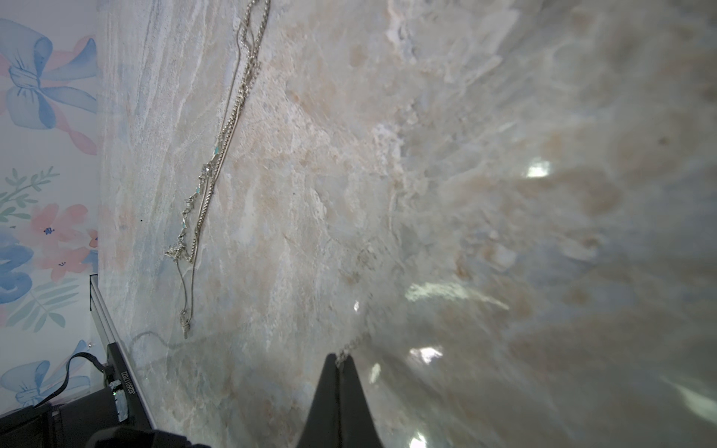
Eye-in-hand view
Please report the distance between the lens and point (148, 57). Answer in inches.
Maybe 9.8 in.
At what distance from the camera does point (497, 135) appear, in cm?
Somewhere near 7.3 cm.
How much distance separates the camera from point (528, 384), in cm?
Around 7.1 cm.
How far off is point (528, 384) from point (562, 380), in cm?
0.8 cm or so.
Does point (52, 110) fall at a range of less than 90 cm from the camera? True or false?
true
